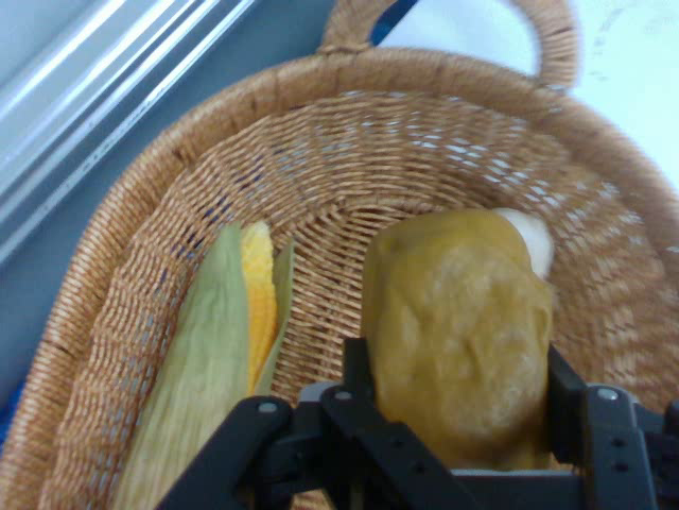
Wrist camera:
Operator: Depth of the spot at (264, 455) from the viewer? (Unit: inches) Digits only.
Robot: 4.8
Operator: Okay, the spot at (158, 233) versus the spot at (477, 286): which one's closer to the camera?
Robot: spot at (477, 286)
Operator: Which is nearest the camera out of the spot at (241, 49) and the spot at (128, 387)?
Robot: spot at (128, 387)
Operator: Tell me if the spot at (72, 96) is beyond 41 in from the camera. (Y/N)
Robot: N.
